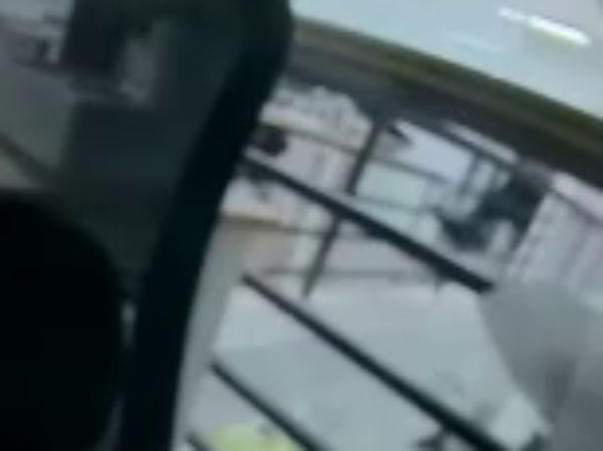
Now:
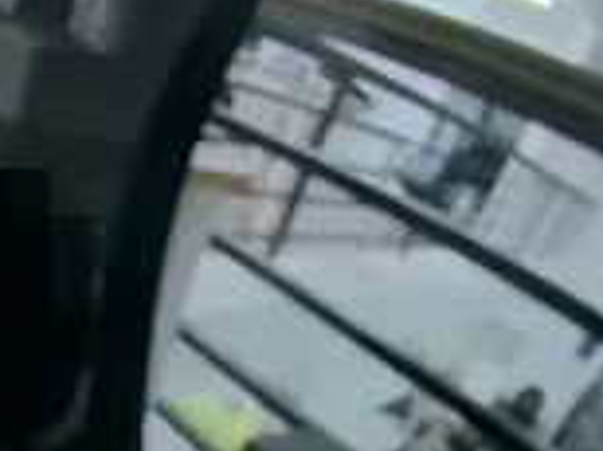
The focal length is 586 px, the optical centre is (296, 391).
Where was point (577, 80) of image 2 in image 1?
[595, 126]
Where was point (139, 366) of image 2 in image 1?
[168, 400]
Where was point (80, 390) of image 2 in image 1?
[112, 421]
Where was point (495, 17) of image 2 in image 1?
[529, 56]
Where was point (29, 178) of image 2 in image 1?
[69, 222]
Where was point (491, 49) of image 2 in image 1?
[512, 96]
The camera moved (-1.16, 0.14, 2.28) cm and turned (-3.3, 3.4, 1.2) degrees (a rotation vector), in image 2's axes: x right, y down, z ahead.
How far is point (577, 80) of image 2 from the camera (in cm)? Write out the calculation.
Same point in image 1: (595, 126)
Lens distortion: too large to triangulate
Depth by eye ≈ 53.5 cm
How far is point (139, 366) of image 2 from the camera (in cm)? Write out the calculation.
Same point in image 1: (168, 400)
Lens distortion: small
With the camera's turn undone = (168, 400) rotated by (3.3, -3.4, -1.2) degrees = (131, 369)
Disparity in x = 131 - 139 = -8 px, too small to triangulate
Depth by eye ≈ 49.1 cm
